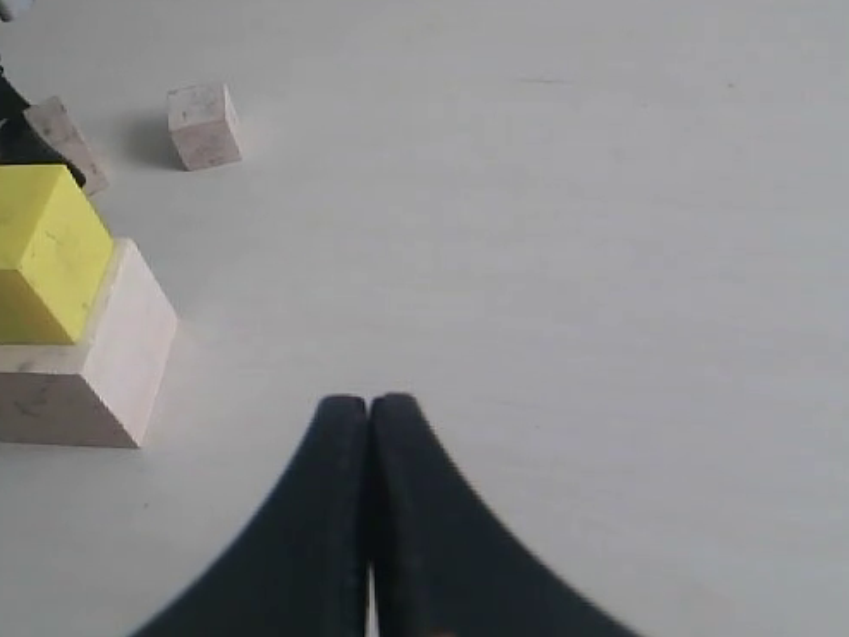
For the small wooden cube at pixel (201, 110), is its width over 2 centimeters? Yep.
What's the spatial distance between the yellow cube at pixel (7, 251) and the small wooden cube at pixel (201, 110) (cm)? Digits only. 21.8
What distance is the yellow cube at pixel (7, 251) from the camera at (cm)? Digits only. 36.4
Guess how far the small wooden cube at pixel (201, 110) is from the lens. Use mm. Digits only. 558
